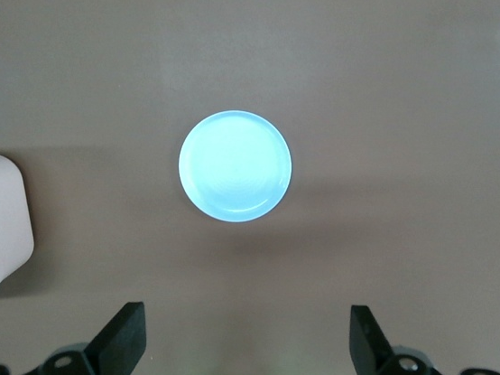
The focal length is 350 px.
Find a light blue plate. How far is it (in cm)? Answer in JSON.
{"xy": [234, 156], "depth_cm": 58.9}
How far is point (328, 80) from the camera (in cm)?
57.4
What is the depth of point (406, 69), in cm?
57.6
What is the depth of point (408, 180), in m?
0.612
